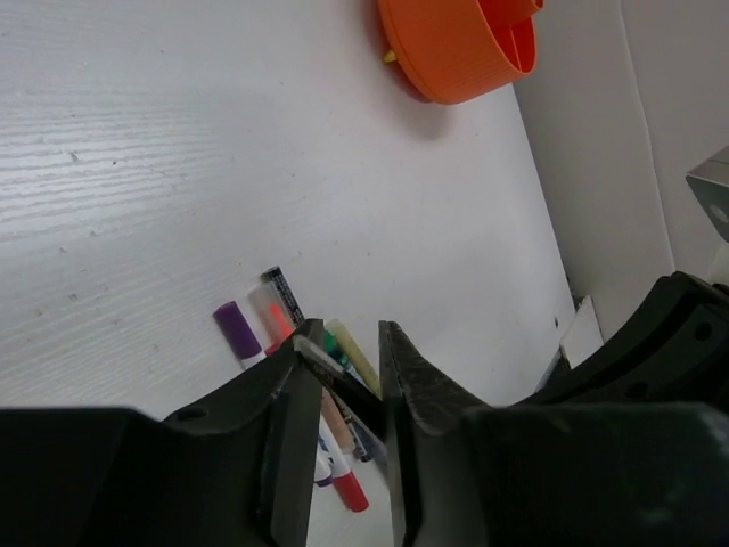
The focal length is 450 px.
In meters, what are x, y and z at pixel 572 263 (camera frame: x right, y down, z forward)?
(0.348, -0.028, 0.754)

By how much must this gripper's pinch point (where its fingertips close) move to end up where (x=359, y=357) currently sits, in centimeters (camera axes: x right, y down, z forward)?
(0.0, 3.5, 14.9)

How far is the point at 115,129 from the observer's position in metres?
0.21

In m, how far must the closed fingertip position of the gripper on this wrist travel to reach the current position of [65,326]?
0.12

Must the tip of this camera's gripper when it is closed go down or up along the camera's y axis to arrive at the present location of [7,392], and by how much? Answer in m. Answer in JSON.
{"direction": "down", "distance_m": 0.026}

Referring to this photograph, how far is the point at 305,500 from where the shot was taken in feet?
0.38

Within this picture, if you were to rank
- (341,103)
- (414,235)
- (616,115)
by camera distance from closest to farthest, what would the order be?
(341,103)
(414,235)
(616,115)

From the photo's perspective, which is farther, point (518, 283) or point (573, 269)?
point (573, 269)

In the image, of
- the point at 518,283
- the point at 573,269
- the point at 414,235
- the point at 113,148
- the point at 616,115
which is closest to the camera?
the point at 113,148

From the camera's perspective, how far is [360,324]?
0.32 m

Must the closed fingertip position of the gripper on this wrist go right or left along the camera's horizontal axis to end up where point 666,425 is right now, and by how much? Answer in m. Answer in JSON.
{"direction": "right", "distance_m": 0.028}

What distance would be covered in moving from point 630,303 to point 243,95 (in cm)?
69.9

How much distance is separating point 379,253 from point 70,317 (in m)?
0.21

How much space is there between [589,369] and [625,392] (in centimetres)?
2.2

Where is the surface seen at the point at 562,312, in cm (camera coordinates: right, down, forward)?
(28.7, 4.8, 65.6)

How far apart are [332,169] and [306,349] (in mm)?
227

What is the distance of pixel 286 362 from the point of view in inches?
4.02

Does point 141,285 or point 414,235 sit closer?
point 141,285

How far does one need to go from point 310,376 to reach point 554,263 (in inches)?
24.45

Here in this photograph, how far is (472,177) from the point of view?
1.614 feet

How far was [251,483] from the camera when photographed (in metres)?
0.06

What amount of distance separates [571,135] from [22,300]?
724 mm

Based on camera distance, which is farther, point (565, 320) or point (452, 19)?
point (565, 320)

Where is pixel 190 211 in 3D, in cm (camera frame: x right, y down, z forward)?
(-9.2, -3.6, 23.1)

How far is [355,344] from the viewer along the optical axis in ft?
0.99

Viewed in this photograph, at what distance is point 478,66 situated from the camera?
0.36m

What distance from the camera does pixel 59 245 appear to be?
0.18m
